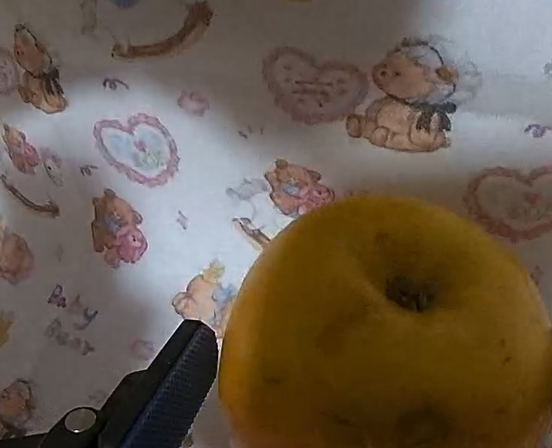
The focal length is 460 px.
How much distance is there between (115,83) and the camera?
0.142 m

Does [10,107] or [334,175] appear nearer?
[334,175]

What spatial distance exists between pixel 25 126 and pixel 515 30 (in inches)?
7.22

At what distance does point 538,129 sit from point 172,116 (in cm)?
11.1

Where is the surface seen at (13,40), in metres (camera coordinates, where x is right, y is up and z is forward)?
(-0.102, 0.064, 0.142)

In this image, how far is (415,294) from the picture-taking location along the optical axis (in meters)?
0.093

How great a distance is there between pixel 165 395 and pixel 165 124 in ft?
0.295

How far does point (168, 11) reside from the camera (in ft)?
0.379

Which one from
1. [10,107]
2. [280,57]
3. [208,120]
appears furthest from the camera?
[10,107]

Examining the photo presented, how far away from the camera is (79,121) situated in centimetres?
16.0

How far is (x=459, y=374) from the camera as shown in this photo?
0.076 meters

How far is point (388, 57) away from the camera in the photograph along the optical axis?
10.6 cm

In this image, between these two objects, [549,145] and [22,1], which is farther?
[22,1]

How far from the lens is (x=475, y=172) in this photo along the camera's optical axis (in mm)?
124

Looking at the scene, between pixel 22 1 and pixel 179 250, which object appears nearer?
pixel 22 1

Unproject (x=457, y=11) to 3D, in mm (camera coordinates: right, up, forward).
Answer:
(39, 49, 90)

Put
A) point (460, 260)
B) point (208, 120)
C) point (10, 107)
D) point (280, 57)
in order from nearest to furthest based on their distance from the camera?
1. point (460, 260)
2. point (280, 57)
3. point (208, 120)
4. point (10, 107)

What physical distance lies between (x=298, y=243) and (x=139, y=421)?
5.1 cm

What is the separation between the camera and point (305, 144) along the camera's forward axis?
0.446ft

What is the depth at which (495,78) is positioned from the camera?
9.9 centimetres

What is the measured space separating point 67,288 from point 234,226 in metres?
0.089

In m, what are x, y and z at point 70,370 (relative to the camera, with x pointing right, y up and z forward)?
(-0.086, -0.058, 0.167)

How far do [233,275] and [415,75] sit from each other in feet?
0.339
